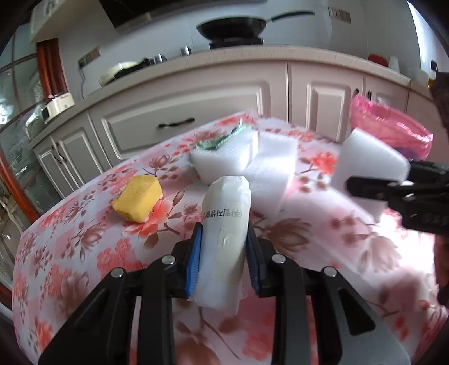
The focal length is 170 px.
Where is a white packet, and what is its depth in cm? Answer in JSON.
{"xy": [226, 203], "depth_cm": 11.2}
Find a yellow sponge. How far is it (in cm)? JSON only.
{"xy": [142, 191], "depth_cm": 20.2}
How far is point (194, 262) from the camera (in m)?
0.083
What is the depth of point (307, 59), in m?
0.341
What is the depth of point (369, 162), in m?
0.108
